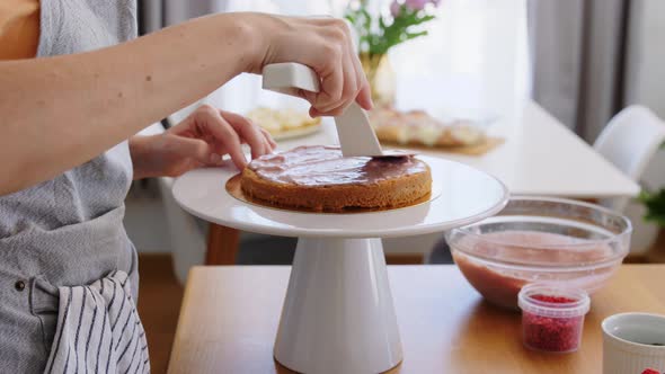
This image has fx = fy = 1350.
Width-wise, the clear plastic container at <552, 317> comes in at 0.08 m.
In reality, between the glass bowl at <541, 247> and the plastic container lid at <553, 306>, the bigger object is the glass bowl.
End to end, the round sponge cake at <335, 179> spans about 0.18 m.
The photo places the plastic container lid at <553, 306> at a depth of 1.41 m.
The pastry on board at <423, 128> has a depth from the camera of 2.42 m.
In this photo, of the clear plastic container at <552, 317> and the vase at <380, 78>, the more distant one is the vase.
